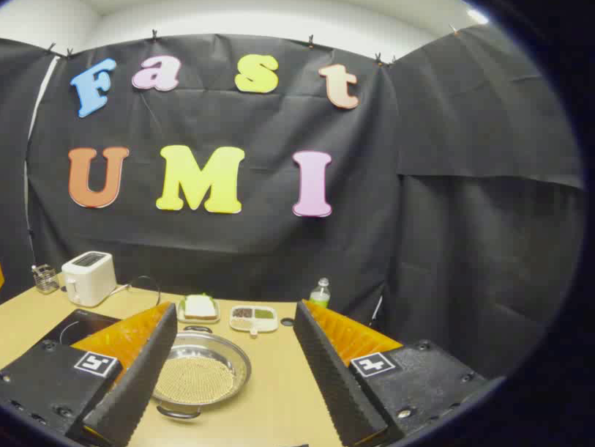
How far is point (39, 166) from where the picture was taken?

I'd estimate 57.4 centimetres.

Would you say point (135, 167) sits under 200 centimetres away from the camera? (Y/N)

Y

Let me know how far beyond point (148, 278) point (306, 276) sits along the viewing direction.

About 22.2 centimetres further away.

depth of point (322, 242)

Maybe 104.6 centimetres.

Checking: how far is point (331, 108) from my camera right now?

98.8 centimetres from the camera.

